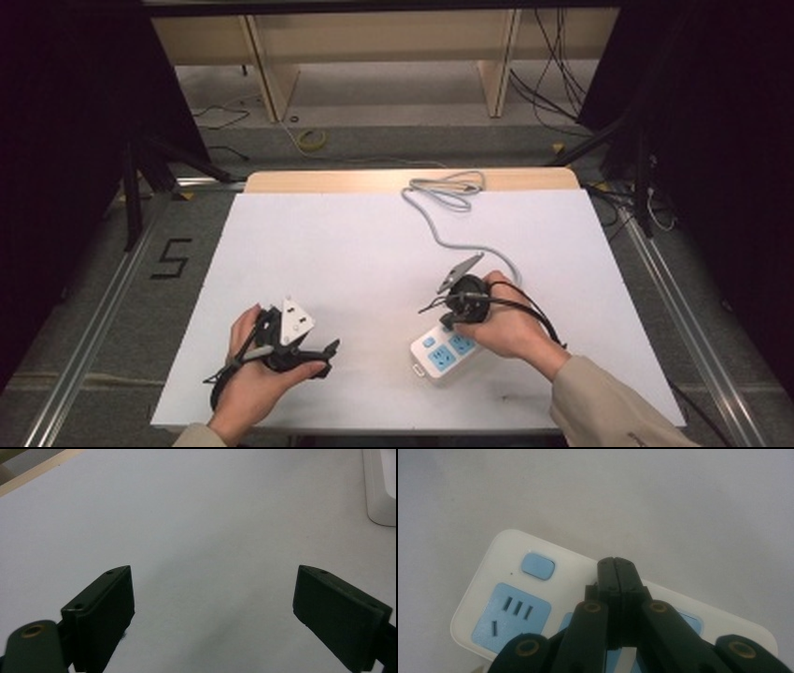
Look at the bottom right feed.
| the switch seen at column 537, row 566 measured length (centimeters) | 2 |
| the switch seen at column 537, row 566 range from camera (centimeters) | 11 |
